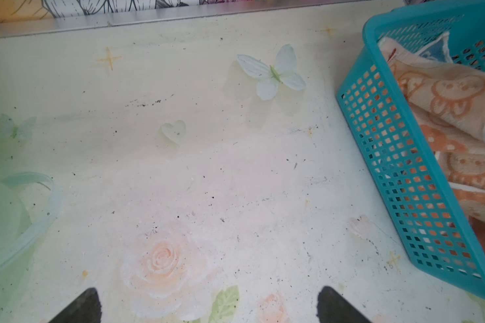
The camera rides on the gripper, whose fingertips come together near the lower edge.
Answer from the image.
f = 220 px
Input: How far do I need to slide sideways to line up with the pale butterfly near (x=19, y=131)? Reply in plain English.
Output: The left/right gap between the gripper fingers and the pale butterfly near (x=19, y=131) measures 23 centimeters to the left.
Input: From fingertips to the orange rabbit-print terry towel near (x=459, y=104), what's the distance? Reply in plain English.
Output: The distance from the fingertips to the orange rabbit-print terry towel near (x=459, y=104) is 40 centimeters.
Input: Compute the distance along the gripper's forward axis from the finger tips to the pale butterfly near (x=19, y=131). Reply in plain English.
Output: The forward distance from the fingertips along the gripper's pointing direction to the pale butterfly near (x=19, y=131) is 21 centimeters.
